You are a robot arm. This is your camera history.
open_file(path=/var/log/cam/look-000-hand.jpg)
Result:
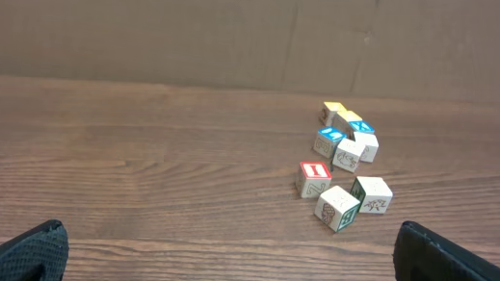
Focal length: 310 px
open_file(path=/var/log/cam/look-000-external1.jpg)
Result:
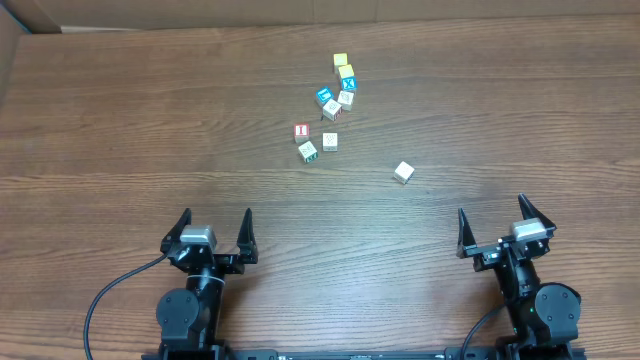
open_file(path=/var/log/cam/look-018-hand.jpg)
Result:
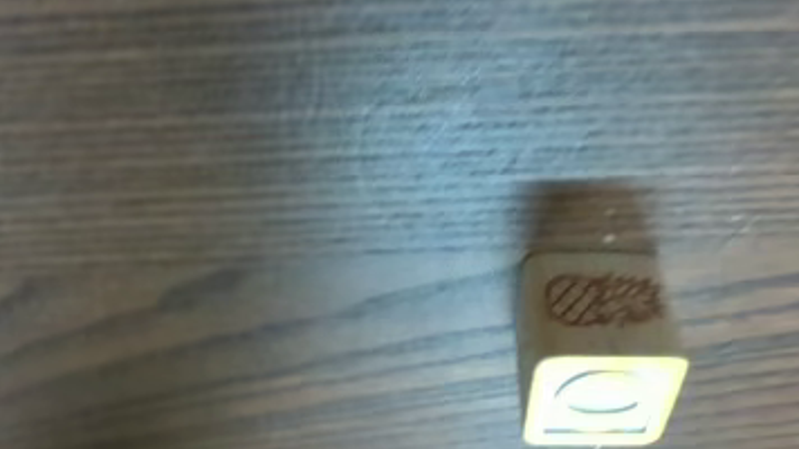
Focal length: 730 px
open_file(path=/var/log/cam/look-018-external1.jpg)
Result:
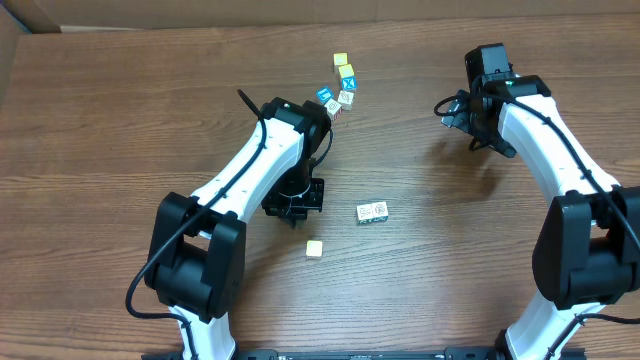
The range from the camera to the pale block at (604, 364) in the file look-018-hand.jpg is 141 mm.
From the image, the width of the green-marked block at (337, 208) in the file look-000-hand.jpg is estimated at 43 mm.
